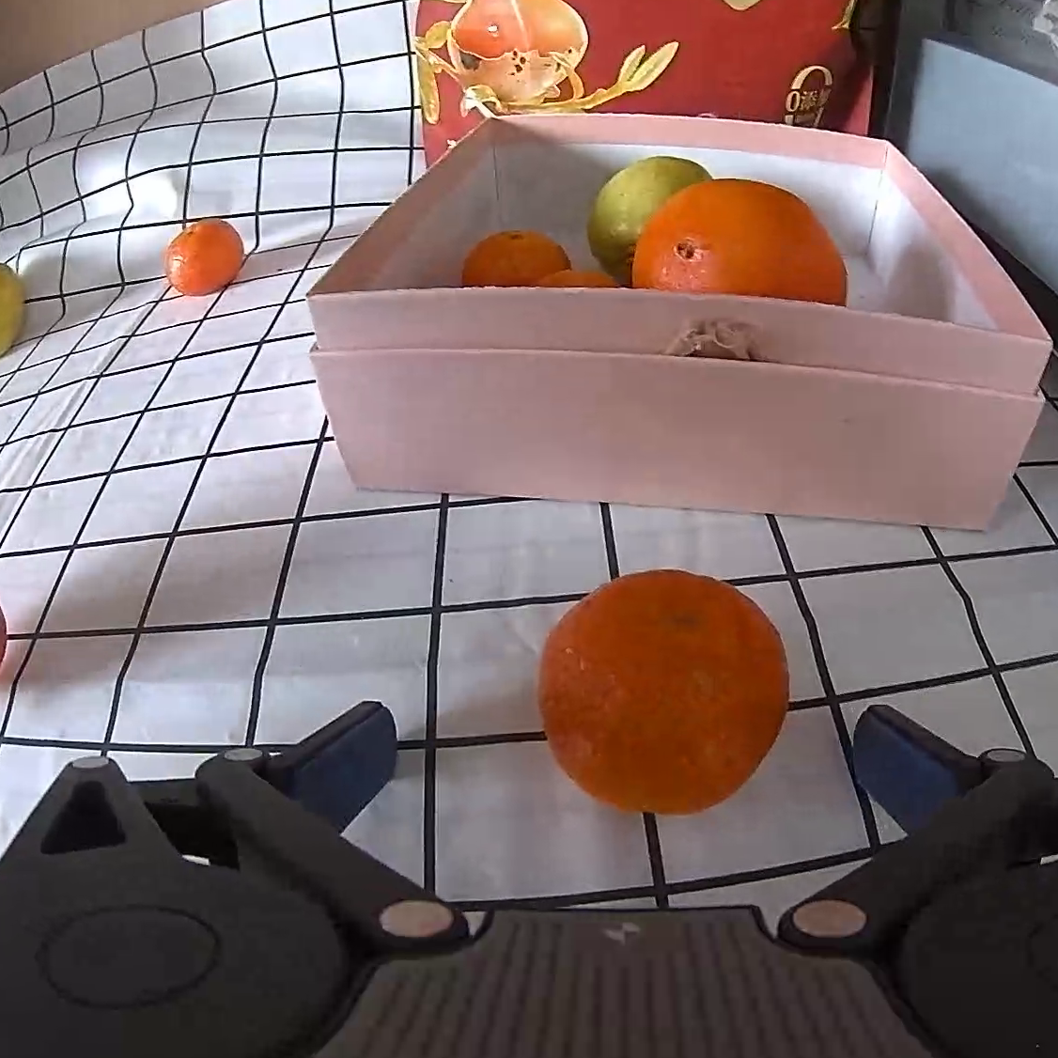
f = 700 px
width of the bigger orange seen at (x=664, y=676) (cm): 4.3
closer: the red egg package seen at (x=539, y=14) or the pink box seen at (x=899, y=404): pink box
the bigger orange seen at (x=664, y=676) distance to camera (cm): 11.0
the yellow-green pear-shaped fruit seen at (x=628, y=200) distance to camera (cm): 25.1
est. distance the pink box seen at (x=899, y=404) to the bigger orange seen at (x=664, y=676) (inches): 4.2
